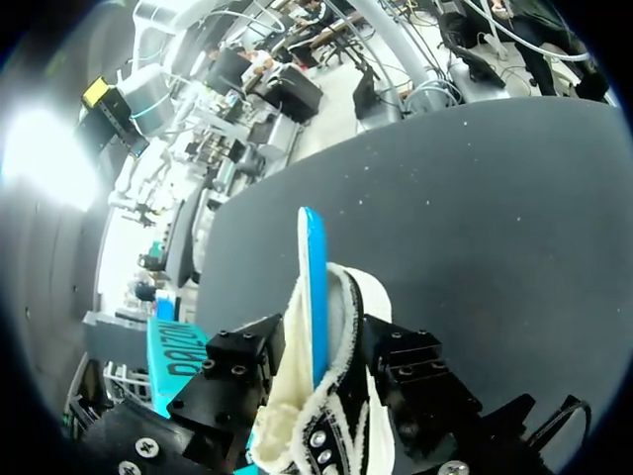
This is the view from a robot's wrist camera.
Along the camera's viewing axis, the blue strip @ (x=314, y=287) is 110 millimetres out.
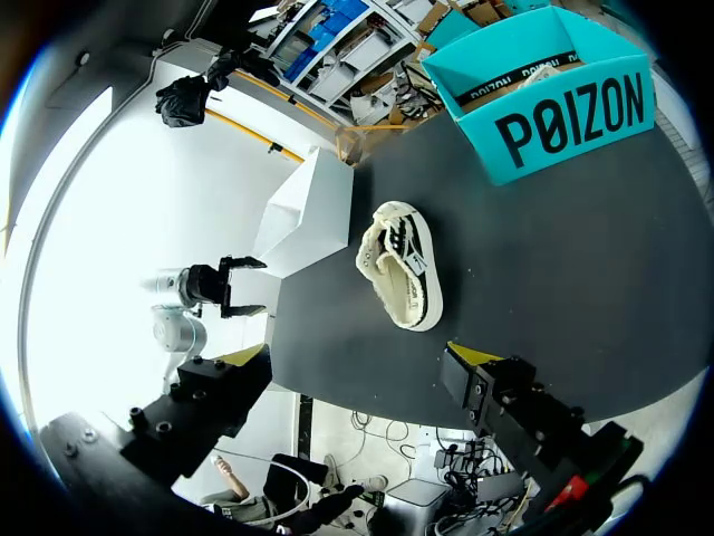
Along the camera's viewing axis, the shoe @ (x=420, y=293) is 332 millimetres out.
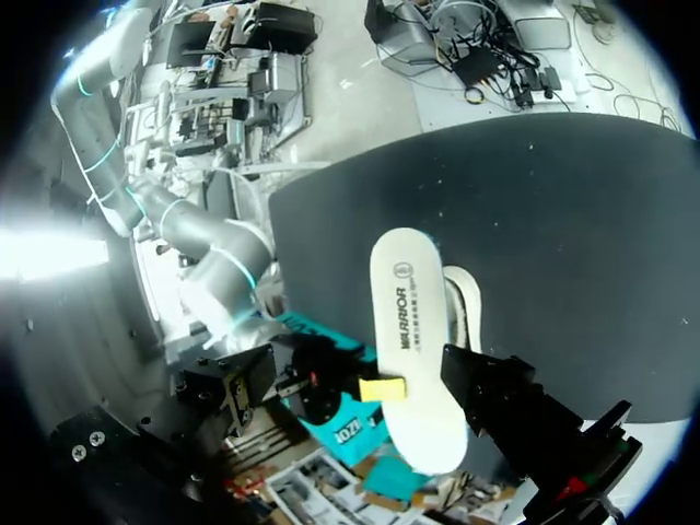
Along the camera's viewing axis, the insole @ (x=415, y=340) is 171 millimetres out.
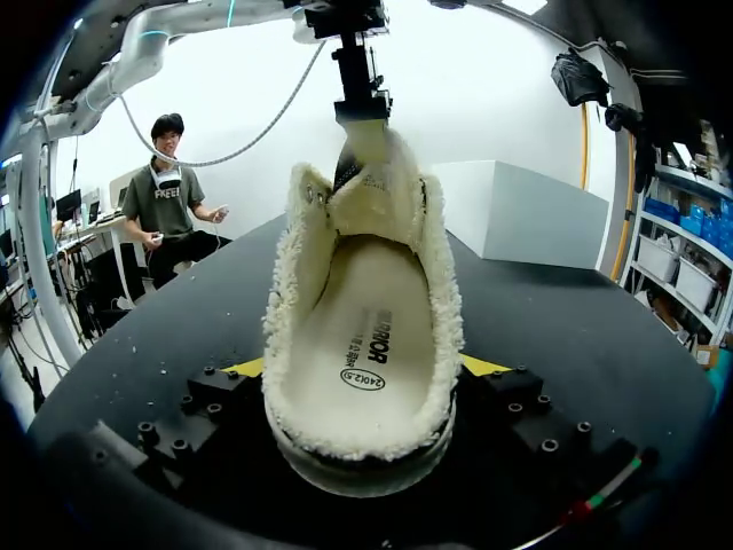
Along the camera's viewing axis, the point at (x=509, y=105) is 1135 millimetres out.
